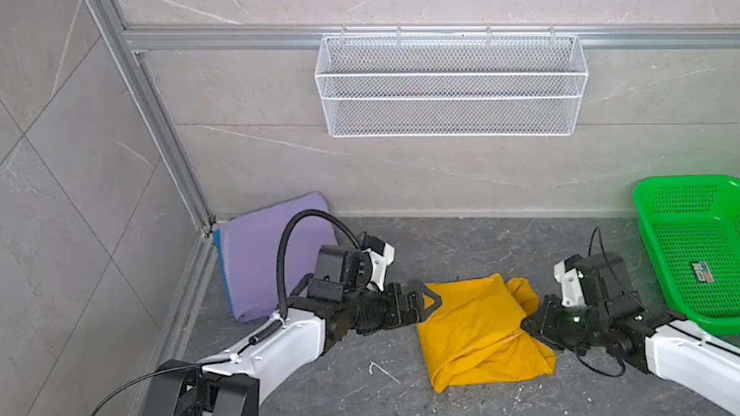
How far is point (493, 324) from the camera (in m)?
1.01
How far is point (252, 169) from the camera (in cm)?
116.5
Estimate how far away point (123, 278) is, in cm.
96.6
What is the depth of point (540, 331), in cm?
79.8
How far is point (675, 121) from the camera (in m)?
1.09
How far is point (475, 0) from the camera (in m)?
0.90
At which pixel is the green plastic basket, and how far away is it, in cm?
(723, 268), 114.1 cm
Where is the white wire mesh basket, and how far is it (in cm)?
(362, 92), 90.0 cm
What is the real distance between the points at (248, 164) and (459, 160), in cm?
44.0
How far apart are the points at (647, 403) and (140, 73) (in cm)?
105.4
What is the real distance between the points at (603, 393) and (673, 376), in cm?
35.2
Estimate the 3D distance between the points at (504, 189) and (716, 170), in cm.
45.2
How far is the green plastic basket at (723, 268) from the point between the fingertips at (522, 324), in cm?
51.2
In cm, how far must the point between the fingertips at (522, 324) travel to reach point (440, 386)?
17.8
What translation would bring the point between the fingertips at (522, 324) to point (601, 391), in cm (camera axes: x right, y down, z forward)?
14.5, 12.2, 5.4
